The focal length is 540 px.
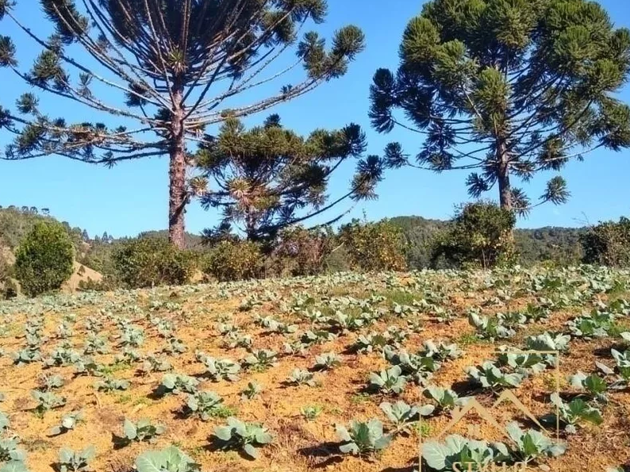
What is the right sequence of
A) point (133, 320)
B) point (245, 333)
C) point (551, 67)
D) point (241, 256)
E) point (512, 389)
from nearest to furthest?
point (512, 389), point (245, 333), point (133, 320), point (241, 256), point (551, 67)

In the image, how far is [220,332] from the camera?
17.4ft

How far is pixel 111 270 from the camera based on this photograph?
19.6 meters

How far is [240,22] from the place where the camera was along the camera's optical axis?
866 inches

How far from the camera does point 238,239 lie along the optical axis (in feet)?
63.4

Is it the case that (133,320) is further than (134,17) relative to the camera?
No

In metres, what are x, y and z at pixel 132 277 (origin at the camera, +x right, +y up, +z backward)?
(-5.51, -1.24, -16.13)

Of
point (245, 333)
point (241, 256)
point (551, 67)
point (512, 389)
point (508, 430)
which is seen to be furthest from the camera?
point (551, 67)

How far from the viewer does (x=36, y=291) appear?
21626mm

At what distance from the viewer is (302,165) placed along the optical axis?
2225cm

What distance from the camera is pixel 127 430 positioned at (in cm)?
293

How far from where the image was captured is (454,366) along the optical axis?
3698 millimetres

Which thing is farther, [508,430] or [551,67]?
[551,67]

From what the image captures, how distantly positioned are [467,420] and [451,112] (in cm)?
2046

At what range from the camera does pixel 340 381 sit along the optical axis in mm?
3658

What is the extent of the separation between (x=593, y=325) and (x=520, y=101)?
62.8ft

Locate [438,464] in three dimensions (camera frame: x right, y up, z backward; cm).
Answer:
(49, -90, -219)

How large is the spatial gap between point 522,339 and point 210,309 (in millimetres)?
3787

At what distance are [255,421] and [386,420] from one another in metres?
0.74

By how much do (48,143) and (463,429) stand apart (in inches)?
826

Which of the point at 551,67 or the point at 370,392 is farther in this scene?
the point at 551,67

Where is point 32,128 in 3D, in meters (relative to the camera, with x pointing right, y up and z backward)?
(-10.43, 3.99, -19.52)

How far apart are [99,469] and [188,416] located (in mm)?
642
